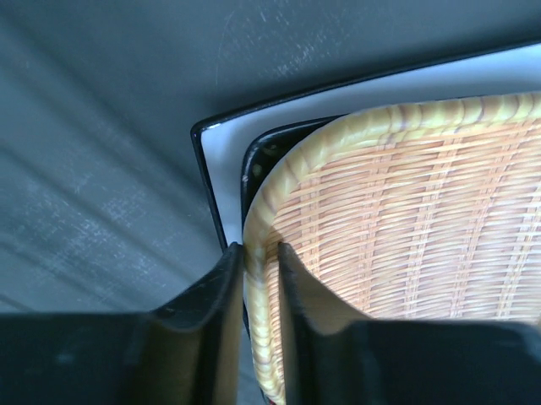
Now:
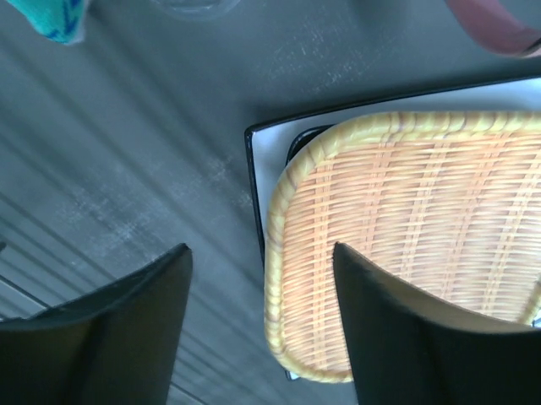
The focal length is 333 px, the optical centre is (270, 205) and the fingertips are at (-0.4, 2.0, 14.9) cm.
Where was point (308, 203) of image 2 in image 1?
[293, 226]
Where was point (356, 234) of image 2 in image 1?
[353, 253]
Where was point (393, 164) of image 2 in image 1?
[394, 168]
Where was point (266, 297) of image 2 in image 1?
[253, 338]
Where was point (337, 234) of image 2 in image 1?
[331, 255]
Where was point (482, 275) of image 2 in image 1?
[497, 280]
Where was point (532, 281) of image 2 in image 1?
out of view
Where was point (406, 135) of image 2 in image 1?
[409, 133]
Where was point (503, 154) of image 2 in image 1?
[523, 145]
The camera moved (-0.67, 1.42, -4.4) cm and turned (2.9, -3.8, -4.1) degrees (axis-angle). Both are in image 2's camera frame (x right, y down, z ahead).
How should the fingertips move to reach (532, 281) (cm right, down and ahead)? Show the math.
Match in image 1: out of view, so can't triangulate
Depth by eye ~ 22.8 cm
Right of the camera ~ 18.2 cm
Down from the camera ~ 5.3 cm
From the fingertips = (right, down, depth) - fingertips = (18.2, 5.3, 22.8) - (-0.4, 2.0, 14.9) = (18.6, 3.3, 7.9) cm
Would closing now pinch that exact spot? no
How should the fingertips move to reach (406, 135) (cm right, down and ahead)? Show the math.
Match in image 1: (409, 133)
Lens distortion: small
Without the rotation = (409, 133) rotated by (-2.9, 3.8, 4.1) degrees = (439, 160)
Shift in x = 439 - 406 = 33 px
Pixels from centre = 439 - 270 = 169 px
Depth = (focal length * move right - pixels from centre * move ahead) / shift = (333 * (-0.67) - 169 * (-4.4)) / 33 = (-223.11 - (-743.6)) / 33 = 520.49 / 33 = 15.8 cm
Right of the camera = (x - centre x) * depth / focal length = (406 - 270) * 15.8 / 333 = 6.5 cm
Down from the camera = (y - centre y) * depth / focal length = (135 - 205) * 15.8 / 333 = -3.3 cm
From the fingertips = (right, down, depth) - fingertips = (6.5, -3.3, 15.8) - (-0.4, 2.0, 14.9) = (6.9, -5.3, 0.9) cm
Would closing now pinch that exact spot? no
